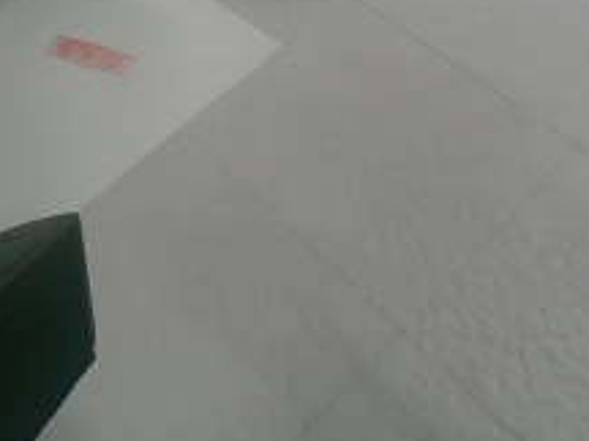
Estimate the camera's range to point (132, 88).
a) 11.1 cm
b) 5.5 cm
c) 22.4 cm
c)

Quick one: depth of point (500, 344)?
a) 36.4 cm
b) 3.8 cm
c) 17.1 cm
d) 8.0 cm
c)

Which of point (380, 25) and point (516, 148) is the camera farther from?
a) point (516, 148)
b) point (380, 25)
b)

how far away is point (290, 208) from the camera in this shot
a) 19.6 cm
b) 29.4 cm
a)

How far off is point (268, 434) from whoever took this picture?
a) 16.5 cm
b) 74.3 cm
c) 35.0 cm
a)

